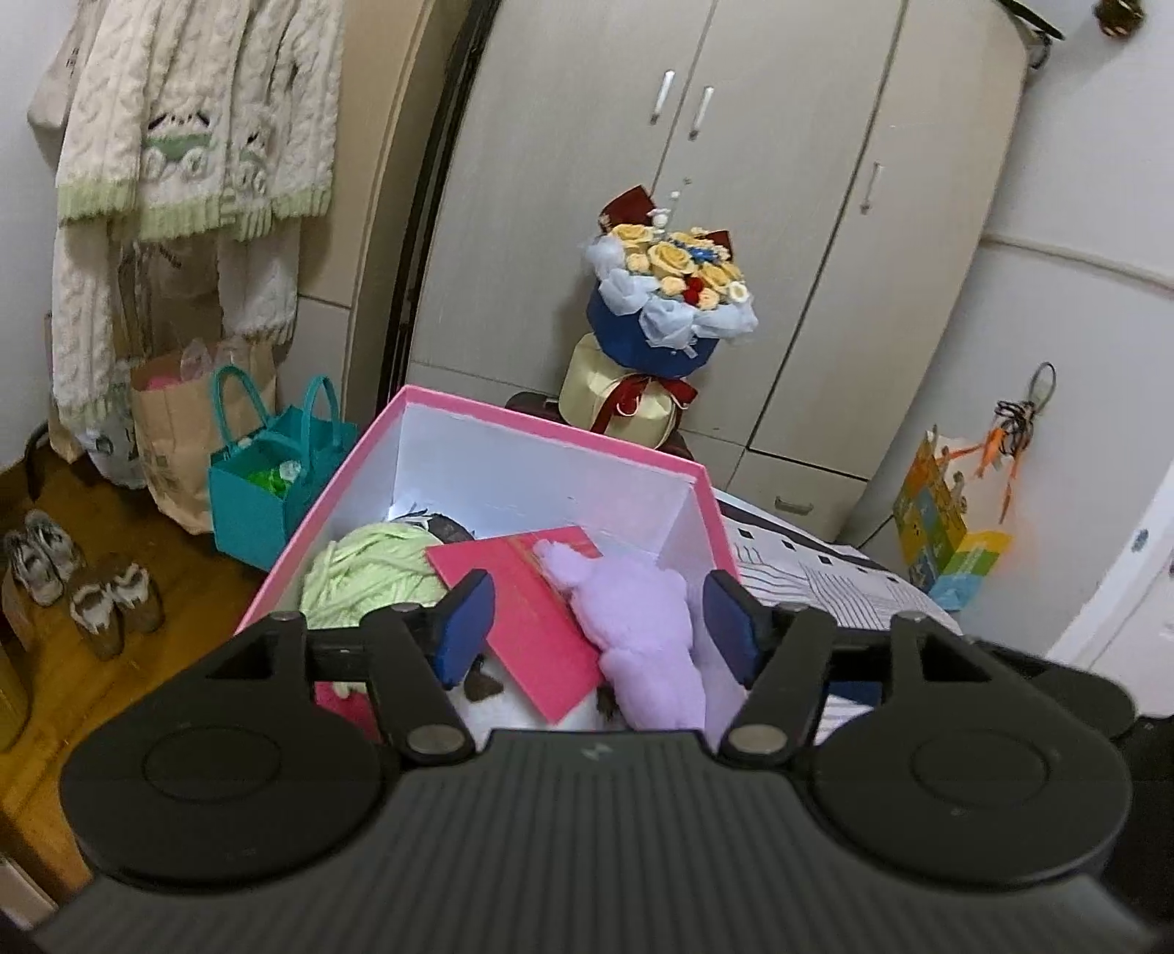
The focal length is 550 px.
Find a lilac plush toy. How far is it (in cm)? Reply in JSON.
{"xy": [629, 604], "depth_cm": 26.0}
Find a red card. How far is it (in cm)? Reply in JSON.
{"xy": [536, 637], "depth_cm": 22.7}
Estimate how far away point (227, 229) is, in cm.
70.6
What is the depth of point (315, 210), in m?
0.830
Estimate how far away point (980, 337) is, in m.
0.907
